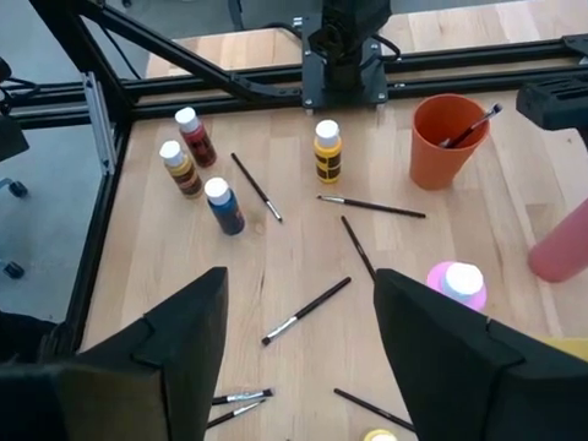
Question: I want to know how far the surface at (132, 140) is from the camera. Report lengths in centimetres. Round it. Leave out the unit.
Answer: 63

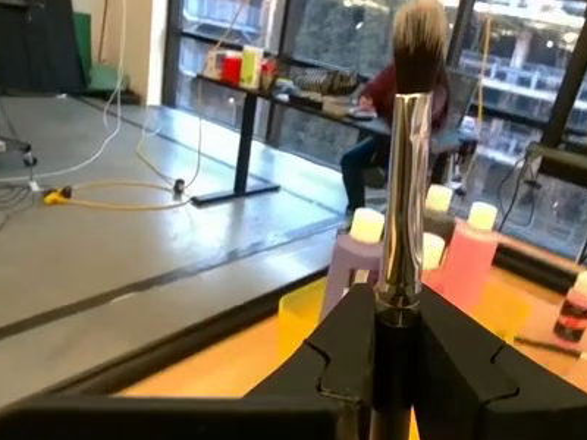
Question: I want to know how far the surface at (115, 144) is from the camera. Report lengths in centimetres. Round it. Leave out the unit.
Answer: 385

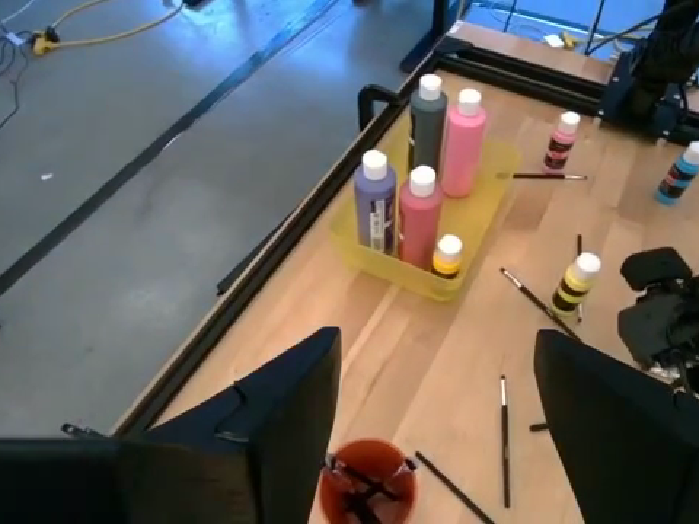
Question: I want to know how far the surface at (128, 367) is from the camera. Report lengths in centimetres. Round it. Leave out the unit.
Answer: 150

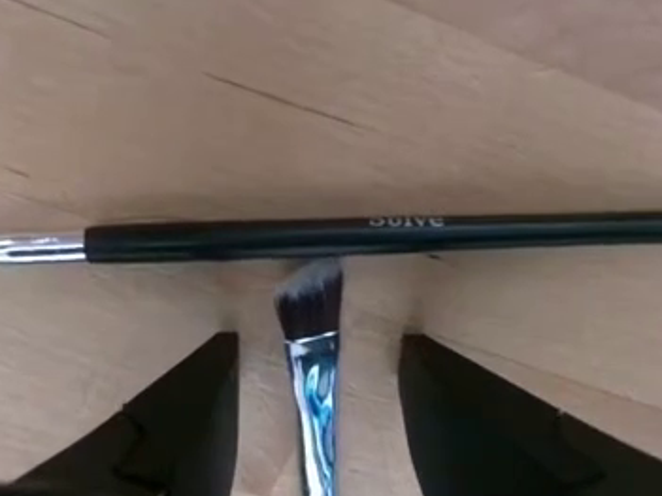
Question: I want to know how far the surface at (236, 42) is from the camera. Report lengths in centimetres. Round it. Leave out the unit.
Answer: 9

